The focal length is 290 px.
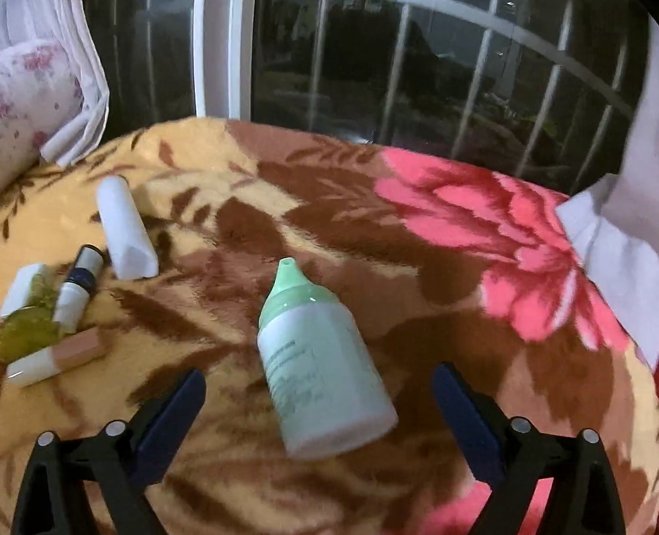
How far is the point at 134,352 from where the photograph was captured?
13.0 centimetres

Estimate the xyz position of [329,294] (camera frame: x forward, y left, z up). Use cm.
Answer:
(13.3, 0.0, -1.3)

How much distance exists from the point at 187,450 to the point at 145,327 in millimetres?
78

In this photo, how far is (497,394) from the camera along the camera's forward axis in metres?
0.14

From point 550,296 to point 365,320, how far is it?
0.16 meters

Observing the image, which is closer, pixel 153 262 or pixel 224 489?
pixel 224 489

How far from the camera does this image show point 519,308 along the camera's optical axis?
0.17m

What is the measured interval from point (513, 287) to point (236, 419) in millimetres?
206

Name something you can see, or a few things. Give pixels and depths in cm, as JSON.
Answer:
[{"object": "yellow plush blanket", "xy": [315, 502], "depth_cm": 9.4}, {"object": "mint-green bottle", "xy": [322, 367], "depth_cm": 10.1}]

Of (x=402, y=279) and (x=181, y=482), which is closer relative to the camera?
(x=181, y=482)

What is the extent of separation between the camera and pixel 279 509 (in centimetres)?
9.0

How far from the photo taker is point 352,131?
40.2cm

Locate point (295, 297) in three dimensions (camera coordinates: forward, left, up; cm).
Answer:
(12.7, 1.5, -1.3)

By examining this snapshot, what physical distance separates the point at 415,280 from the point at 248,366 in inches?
4.64

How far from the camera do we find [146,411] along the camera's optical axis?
0.221 ft

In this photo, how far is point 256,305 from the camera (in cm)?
16.4

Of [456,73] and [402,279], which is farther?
[456,73]

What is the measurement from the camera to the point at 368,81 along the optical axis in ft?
1.12
